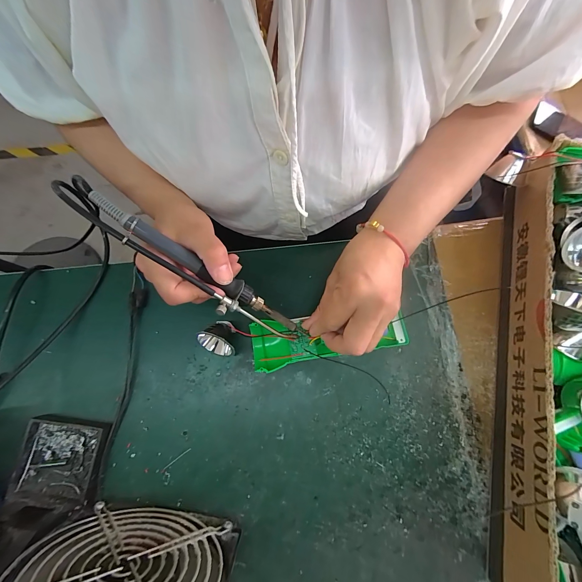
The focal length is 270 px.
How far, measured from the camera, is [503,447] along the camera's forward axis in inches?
9.81

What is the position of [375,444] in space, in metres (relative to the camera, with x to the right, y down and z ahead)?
(0.086, 0.155, 0.278)

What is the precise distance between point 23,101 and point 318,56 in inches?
11.04

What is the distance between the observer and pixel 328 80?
17.6cm

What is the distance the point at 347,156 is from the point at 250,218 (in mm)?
122

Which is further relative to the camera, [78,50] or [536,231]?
[536,231]

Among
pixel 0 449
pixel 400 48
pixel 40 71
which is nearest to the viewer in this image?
pixel 400 48

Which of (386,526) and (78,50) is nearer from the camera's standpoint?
(78,50)

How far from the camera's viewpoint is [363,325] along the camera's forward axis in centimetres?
21.8

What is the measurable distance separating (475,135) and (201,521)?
0.426 m

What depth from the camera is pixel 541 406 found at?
0.212m

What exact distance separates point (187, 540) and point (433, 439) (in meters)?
0.240

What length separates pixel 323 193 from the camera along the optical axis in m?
0.251

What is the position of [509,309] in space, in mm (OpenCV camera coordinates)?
(222, 19, 279)

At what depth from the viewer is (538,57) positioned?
0.626 feet

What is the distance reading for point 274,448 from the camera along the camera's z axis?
0.904ft

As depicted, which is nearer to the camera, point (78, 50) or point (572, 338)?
point (78, 50)

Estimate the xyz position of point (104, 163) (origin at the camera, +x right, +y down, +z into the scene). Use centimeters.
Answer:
(-19.4, -13.4, 28.6)

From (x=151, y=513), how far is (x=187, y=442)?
60 mm

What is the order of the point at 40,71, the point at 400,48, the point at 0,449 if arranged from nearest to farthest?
1. the point at 400,48
2. the point at 40,71
3. the point at 0,449

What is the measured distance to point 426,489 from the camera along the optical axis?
0.267 meters

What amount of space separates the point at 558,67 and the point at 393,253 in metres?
0.163

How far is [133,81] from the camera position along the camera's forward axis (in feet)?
0.628
